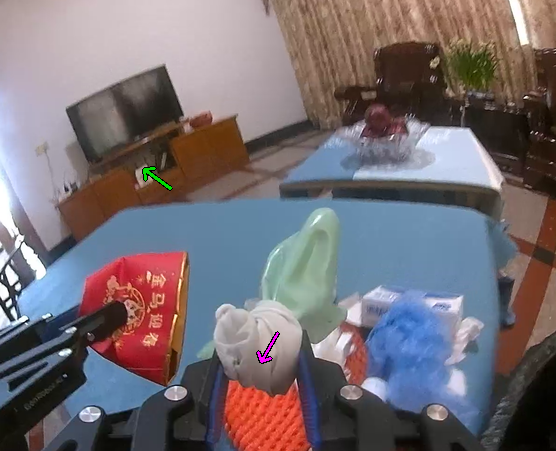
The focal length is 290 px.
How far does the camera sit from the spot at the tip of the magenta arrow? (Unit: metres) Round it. 0.10
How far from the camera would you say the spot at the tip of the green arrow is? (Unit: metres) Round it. 2.65
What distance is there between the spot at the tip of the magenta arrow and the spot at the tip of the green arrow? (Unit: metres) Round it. 2.94
